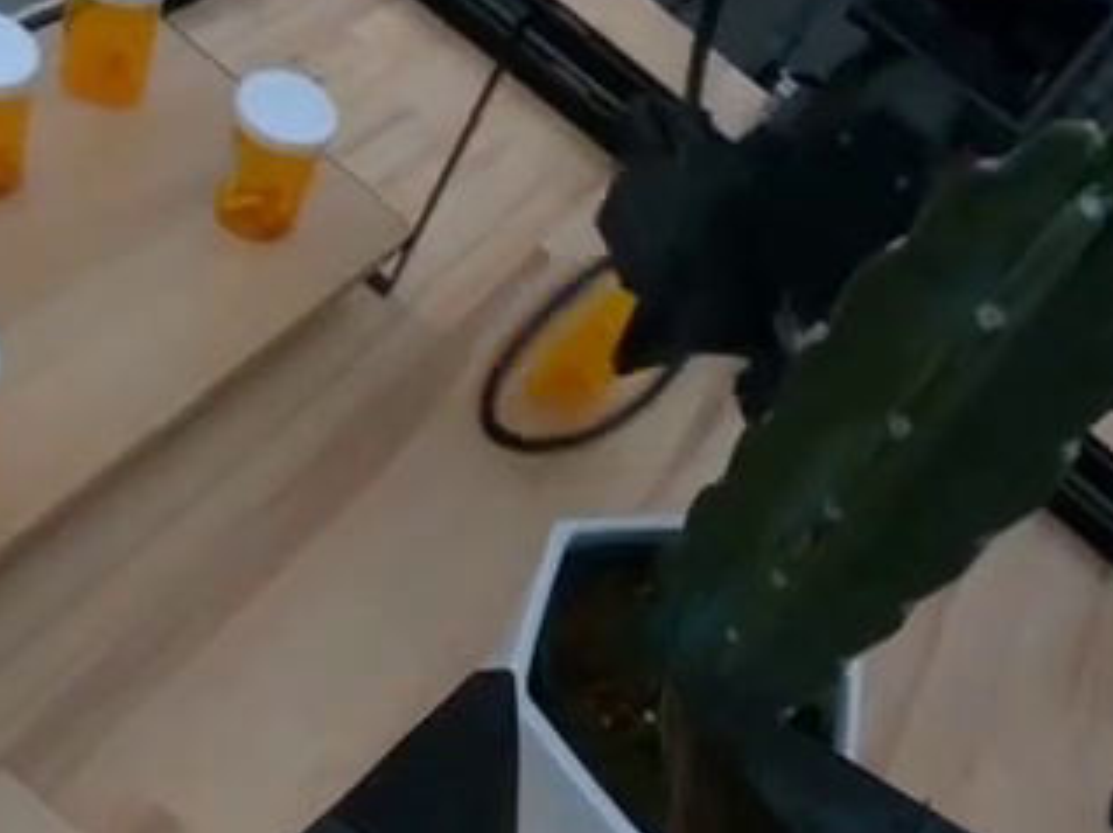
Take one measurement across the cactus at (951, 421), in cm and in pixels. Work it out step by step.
True size ≈ 6.5 cm
Edge pixels: (828, 333), (1050, 492)
Size in the image = √((1050 - 828)² + (492 - 333)²) = 273 px
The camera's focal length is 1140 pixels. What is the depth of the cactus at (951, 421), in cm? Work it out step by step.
Depth = focal length · true size / size in the image = 1140 · 6.5 / 273 = 27.1 cm
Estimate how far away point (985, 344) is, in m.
0.243
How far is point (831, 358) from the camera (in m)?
0.288
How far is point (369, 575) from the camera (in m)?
0.523
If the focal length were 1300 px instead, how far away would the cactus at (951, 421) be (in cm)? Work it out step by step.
Depth = focal length · true size / size in the image = 1300 · 6.5 / 273 = 31.0 cm
